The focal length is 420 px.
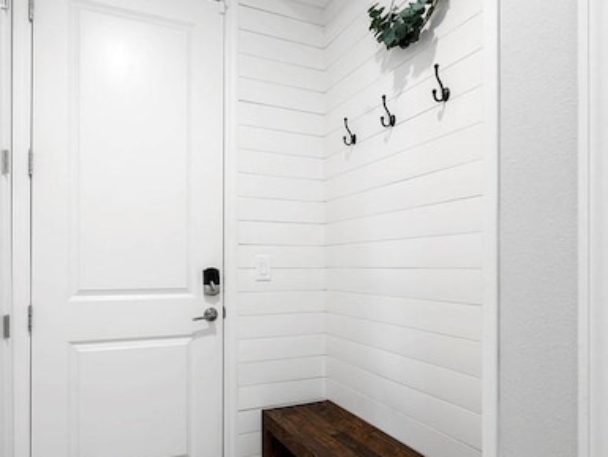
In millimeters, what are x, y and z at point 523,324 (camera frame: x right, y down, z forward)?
(408, 185, 822)

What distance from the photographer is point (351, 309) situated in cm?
203

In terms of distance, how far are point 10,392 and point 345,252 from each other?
5.16ft

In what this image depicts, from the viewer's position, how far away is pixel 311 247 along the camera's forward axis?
223cm

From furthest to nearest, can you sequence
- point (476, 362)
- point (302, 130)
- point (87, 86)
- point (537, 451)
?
point (302, 130), point (87, 86), point (476, 362), point (537, 451)

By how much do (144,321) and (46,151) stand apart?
2.72ft

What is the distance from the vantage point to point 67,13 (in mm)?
1762

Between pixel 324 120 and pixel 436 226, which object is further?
pixel 324 120

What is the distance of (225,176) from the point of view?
202 centimetres

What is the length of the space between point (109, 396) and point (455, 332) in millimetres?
1433

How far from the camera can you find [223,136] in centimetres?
203

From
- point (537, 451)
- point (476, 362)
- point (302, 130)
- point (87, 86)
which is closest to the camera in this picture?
point (537, 451)

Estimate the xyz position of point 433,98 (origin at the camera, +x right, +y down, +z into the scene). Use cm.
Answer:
(46, -46, 163)

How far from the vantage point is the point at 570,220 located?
0.76 metres

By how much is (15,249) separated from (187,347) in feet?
2.73

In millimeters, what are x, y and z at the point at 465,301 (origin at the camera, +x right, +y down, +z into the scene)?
(535, 252, 1461)

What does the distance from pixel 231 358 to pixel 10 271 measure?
3.33 ft

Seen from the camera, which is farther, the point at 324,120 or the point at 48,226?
the point at 324,120

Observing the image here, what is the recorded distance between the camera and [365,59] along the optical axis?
2015mm

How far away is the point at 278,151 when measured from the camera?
7.11ft

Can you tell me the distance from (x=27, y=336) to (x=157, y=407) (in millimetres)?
629

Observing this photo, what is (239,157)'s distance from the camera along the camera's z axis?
2051 millimetres

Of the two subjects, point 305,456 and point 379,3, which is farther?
point 379,3
